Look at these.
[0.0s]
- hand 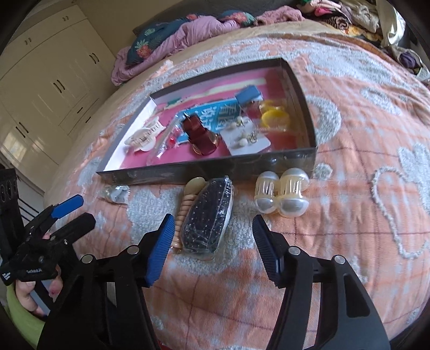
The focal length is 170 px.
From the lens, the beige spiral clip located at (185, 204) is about 16 cm away.
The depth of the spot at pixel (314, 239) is 11 cm.
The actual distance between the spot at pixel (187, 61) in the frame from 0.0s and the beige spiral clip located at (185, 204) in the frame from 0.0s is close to 70 cm.
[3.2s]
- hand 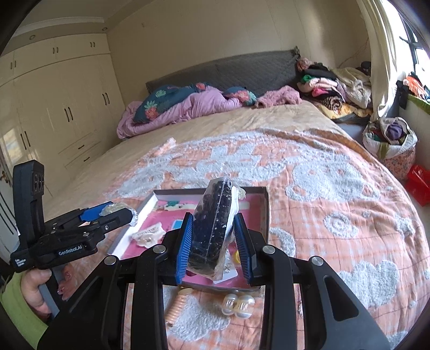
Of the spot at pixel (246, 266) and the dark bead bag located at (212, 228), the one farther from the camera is the dark bead bag located at (212, 228).
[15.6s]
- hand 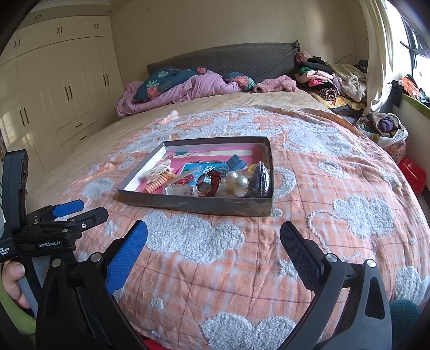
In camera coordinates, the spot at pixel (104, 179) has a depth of 42 cm.
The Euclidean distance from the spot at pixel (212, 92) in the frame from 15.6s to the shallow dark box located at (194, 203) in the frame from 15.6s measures 145 cm.
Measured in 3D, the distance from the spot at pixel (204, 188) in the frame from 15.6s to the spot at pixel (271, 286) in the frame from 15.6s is 20 cm.
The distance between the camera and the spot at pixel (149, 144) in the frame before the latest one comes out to 111 cm.
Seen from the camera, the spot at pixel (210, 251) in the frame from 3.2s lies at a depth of 12 cm.
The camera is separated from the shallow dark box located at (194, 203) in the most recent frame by 27 cm.
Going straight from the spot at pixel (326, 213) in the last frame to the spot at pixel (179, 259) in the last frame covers 24 cm.
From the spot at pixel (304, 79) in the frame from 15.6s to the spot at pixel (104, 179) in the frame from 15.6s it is 183 cm.
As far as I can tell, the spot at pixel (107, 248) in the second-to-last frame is 32 cm from the camera.
